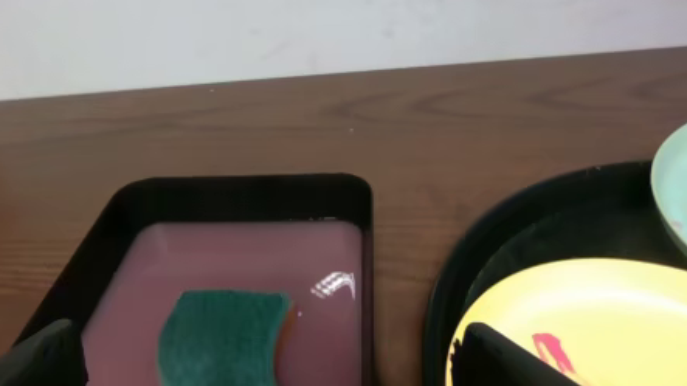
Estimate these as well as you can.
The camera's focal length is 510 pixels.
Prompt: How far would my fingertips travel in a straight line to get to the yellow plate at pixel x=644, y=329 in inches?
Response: 10.2in

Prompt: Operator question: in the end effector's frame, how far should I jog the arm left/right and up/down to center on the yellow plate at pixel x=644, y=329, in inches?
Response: right 7.6in and down 4.5in

